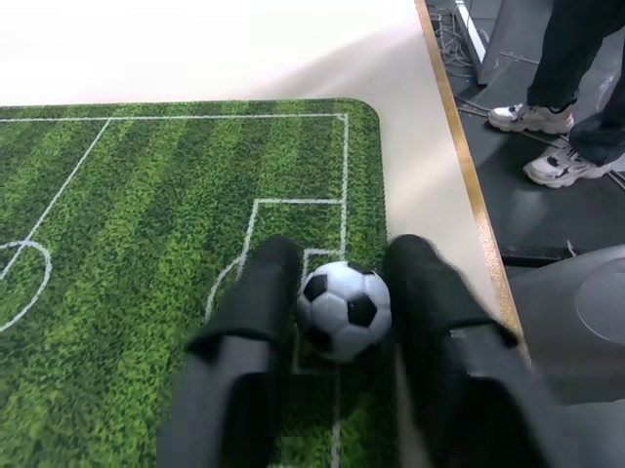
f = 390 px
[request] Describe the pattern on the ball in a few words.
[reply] Black and white patches
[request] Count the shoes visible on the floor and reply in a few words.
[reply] Two shoes
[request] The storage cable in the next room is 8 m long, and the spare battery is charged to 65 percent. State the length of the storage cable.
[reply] The storage cable is 8 m long.
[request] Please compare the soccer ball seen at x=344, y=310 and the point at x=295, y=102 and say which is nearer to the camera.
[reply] the soccer ball seen at x=344, y=310
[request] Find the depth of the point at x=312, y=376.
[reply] 0.094 m
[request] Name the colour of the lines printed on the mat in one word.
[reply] White
